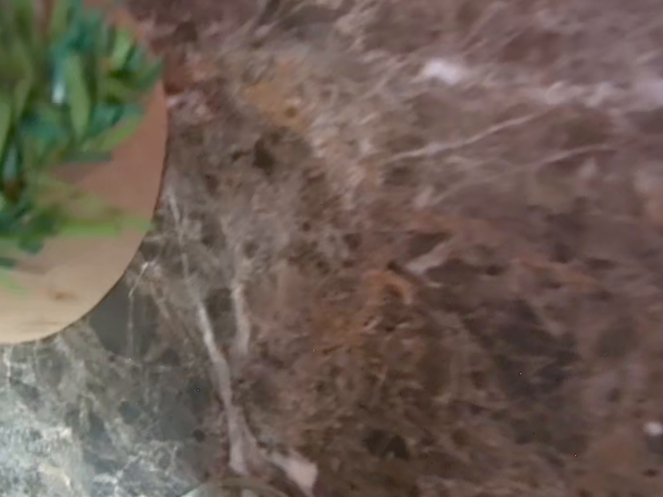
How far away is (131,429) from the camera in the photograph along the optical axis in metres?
0.122

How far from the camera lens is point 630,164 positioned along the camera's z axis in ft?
0.384

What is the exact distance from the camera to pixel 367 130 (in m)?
0.126

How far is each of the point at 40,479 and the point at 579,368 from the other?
0.141 meters

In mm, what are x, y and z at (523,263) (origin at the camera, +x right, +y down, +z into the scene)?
(39, 4, 117)

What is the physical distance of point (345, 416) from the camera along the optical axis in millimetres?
116

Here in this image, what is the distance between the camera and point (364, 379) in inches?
4.60

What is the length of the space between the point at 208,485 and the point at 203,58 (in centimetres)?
10.6

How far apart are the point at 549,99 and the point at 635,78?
15 millimetres

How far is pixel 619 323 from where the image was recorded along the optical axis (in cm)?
11.3

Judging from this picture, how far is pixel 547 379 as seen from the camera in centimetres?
11.2

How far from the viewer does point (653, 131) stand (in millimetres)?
117

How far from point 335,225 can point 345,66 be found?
0.119 feet

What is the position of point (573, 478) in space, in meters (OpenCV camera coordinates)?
(0.048, 0.045, 0.109)

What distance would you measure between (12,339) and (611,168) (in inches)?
5.94

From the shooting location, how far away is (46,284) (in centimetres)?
10.4

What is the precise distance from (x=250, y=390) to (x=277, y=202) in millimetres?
45

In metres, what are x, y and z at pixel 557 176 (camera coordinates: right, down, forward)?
(0.045, -0.013, 0.119)
